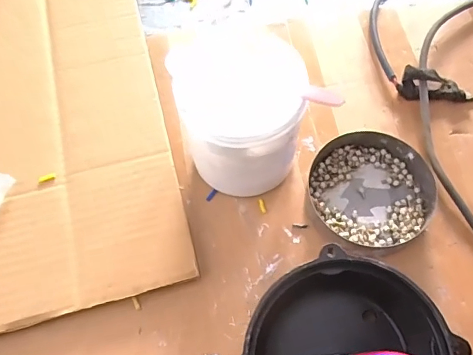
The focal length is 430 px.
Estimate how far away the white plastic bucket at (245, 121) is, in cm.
35.0
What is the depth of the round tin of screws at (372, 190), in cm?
37.9
